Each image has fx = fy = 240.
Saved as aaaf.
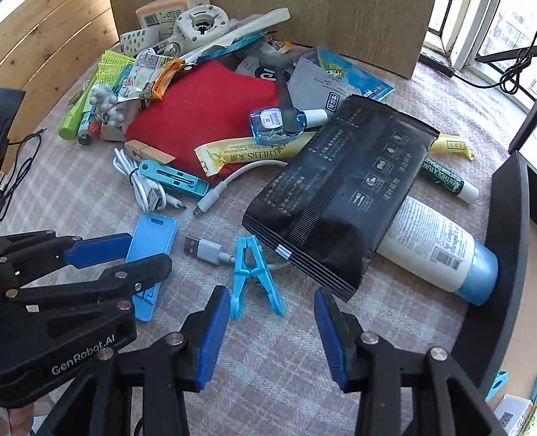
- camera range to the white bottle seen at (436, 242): 12.3 centimetres
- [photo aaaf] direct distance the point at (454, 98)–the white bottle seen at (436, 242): 21.6 centimetres
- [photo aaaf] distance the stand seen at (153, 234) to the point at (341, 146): 14.3 centimetres
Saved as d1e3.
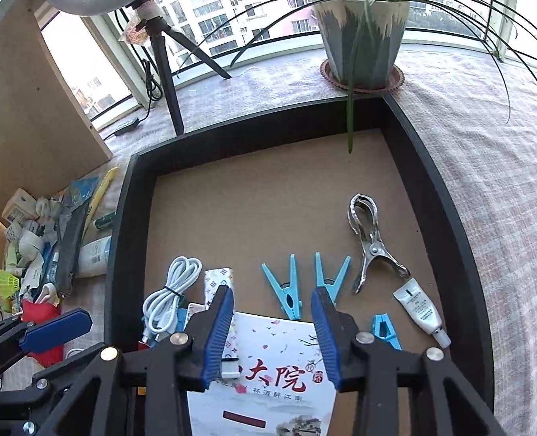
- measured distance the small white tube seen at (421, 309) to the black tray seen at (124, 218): 29.5 centimetres
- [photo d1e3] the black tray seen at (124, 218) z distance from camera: 23.0 centimetres
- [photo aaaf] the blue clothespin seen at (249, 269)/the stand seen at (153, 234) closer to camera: the blue clothespin
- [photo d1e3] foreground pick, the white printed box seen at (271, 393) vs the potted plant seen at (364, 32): the white printed box
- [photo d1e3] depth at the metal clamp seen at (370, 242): 18.6 centimetres
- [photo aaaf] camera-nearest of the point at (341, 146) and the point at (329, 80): the point at (341, 146)
